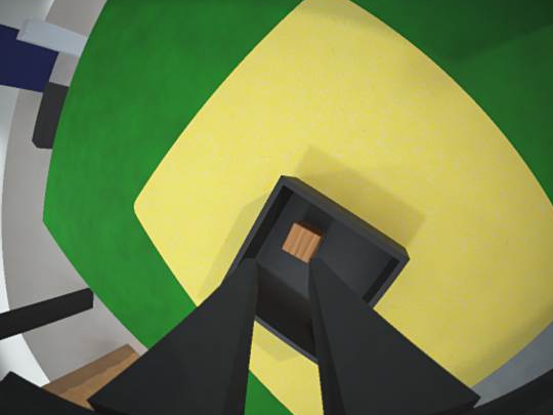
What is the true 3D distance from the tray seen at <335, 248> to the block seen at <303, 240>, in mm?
41 mm
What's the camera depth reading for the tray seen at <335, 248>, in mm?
277 mm
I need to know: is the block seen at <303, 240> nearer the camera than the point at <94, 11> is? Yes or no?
Yes
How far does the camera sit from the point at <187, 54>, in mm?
339 mm
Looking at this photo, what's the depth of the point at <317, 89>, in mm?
275 mm
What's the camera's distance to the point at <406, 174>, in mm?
249 mm
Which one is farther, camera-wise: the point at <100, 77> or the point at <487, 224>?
The point at <100, 77>
